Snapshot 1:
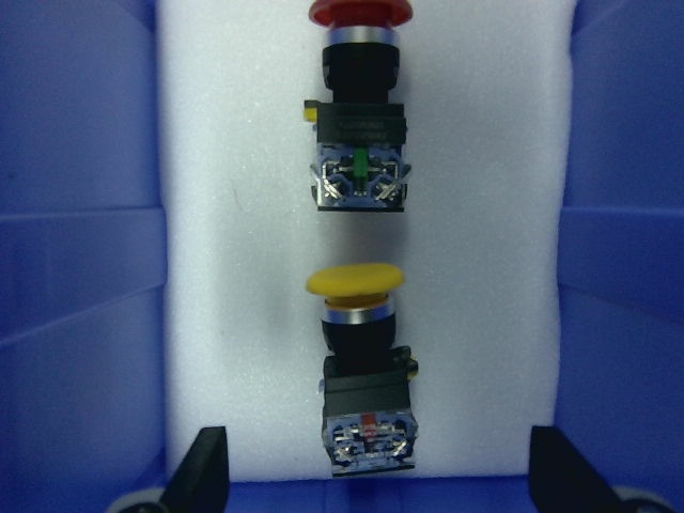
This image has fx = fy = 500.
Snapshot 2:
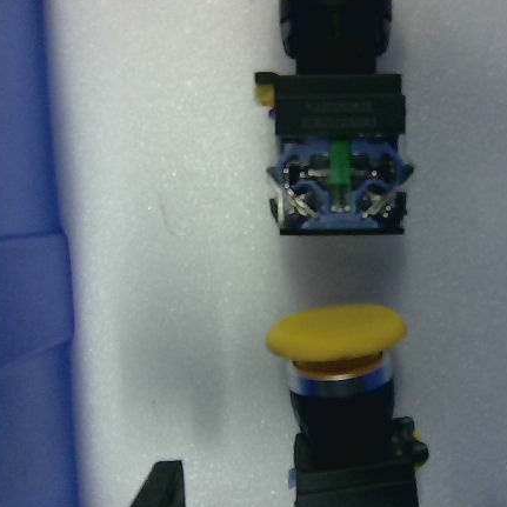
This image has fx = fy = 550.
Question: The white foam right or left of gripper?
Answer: Right.

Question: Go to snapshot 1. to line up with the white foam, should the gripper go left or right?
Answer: Right.

